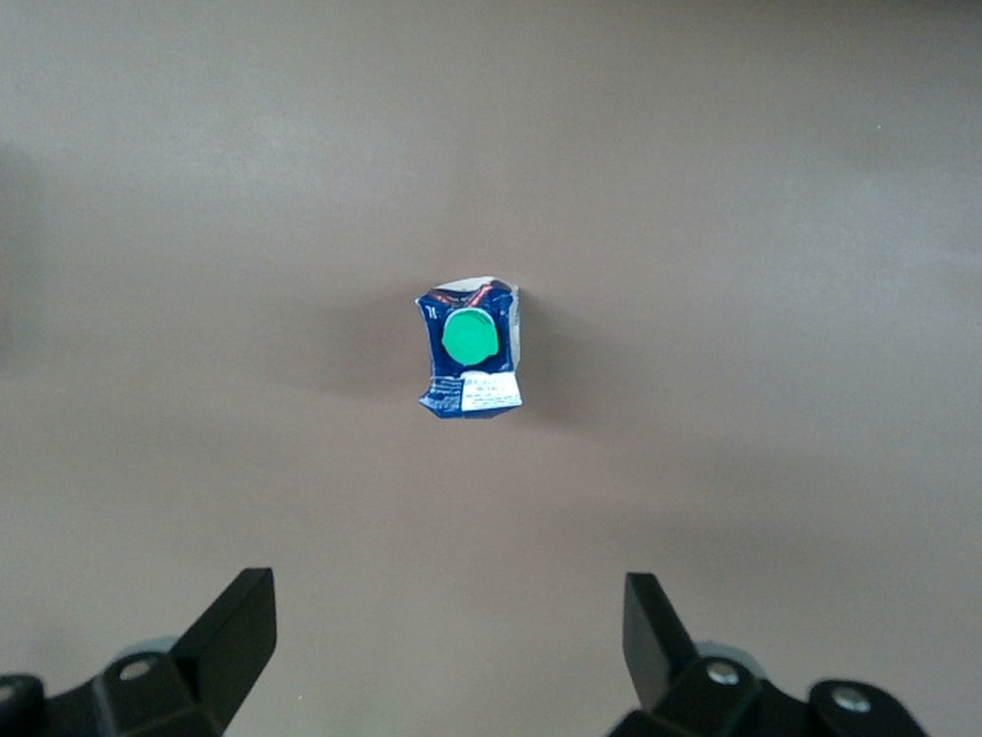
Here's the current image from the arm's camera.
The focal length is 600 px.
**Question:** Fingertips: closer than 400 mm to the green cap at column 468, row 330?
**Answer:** Yes

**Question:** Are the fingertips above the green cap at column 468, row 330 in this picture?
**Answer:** No

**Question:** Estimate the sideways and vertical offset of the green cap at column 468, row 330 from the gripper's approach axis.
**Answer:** Left by 3 mm, then up by 61 mm

